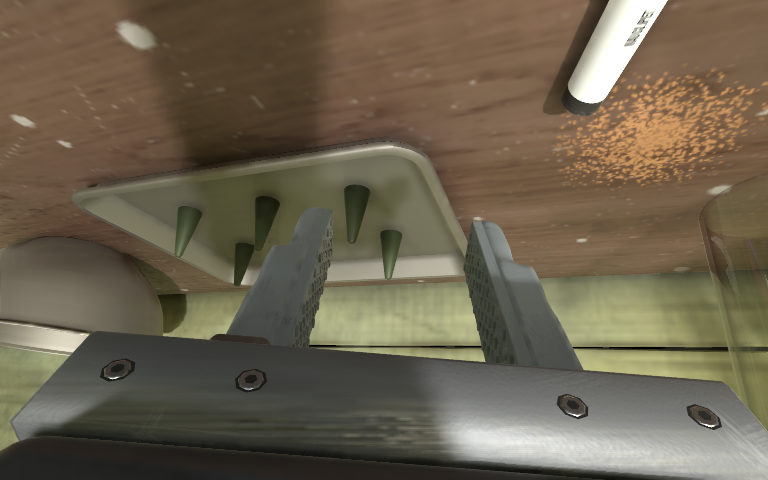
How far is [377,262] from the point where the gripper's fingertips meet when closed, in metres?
0.25

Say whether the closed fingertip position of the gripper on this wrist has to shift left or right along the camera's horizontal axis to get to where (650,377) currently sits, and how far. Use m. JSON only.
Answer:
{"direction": "right", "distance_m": 0.040}

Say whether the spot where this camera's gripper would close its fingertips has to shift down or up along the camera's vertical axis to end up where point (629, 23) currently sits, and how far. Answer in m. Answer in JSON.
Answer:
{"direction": "up", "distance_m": 0.073}

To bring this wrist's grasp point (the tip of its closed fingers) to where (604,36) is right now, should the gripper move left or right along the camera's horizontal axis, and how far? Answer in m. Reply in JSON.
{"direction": "right", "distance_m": 0.074}

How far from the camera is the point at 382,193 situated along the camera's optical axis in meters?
0.30

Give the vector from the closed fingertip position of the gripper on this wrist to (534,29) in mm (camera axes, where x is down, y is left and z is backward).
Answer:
(-83, -54, -12)

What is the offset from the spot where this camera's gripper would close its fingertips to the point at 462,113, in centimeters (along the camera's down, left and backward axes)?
(-6.3, -3.4, -6.1)

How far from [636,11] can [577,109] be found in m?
0.05

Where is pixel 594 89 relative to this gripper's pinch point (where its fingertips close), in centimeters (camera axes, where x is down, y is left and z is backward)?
(-6.1, -8.0, -1.7)

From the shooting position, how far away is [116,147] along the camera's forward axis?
0.28 meters

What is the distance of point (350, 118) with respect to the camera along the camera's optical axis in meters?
0.23

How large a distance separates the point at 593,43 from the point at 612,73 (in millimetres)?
14

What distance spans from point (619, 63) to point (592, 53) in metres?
0.01

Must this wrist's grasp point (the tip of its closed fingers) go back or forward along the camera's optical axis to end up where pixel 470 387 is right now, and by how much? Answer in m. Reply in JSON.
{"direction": "back", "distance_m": 0.092}

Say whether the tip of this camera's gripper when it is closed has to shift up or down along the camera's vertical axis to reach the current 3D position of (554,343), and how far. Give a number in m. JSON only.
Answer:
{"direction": "down", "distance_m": 0.024}

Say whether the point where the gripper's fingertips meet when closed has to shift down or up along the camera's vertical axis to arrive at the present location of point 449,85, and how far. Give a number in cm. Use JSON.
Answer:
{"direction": "up", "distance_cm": 7.1}

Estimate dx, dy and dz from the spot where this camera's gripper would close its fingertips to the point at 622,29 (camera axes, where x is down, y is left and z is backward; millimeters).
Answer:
(-73, -77, 9)

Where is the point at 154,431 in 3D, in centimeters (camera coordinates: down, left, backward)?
(2.6, 3.1, -6.0)

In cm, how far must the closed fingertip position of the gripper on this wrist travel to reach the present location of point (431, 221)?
17.5

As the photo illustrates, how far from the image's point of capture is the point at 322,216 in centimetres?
15.2
